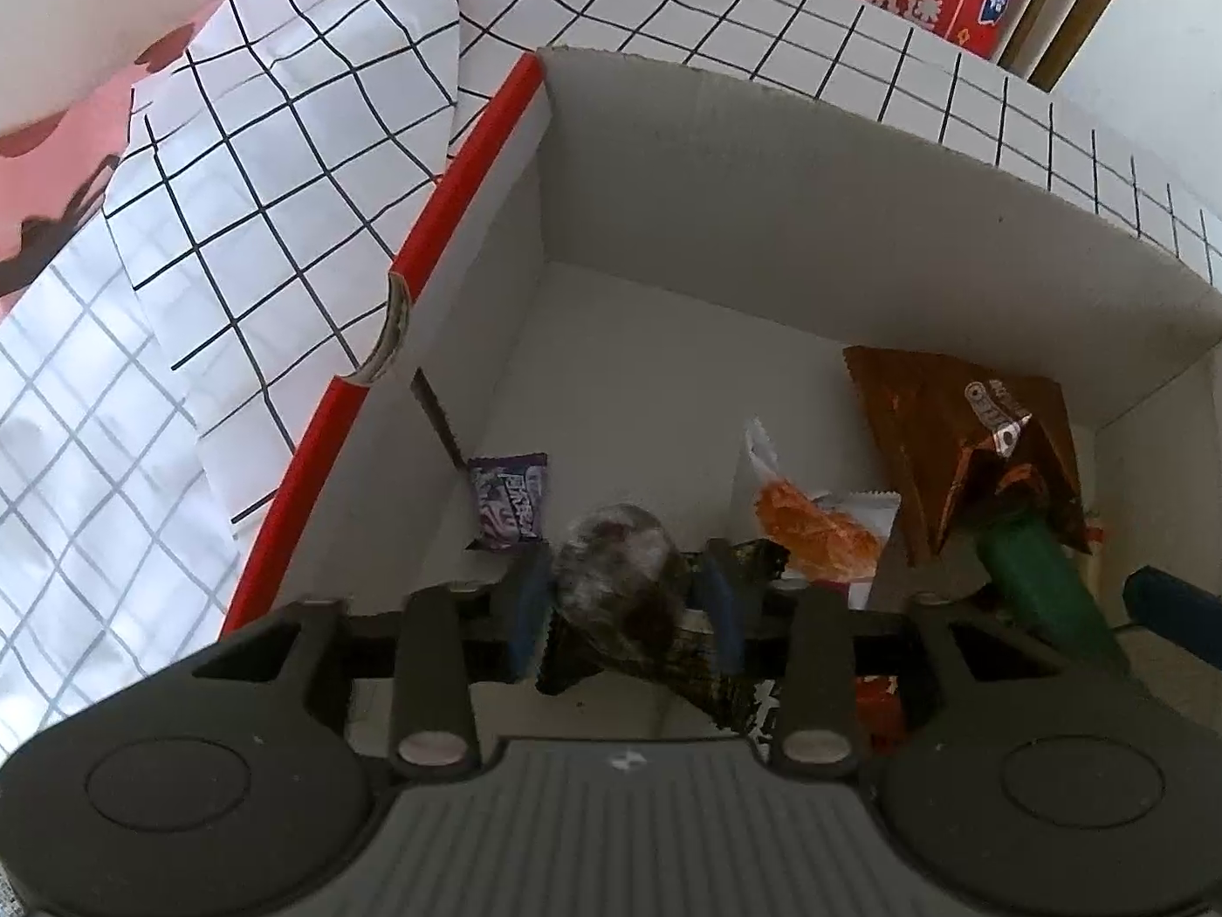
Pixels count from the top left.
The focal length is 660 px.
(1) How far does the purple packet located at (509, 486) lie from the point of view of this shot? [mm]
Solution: about 223 mm
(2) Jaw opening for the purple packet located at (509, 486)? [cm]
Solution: about 2.3 cm
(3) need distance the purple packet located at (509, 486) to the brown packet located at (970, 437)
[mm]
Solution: about 158 mm
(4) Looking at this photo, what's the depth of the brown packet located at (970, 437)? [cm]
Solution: about 19.5 cm
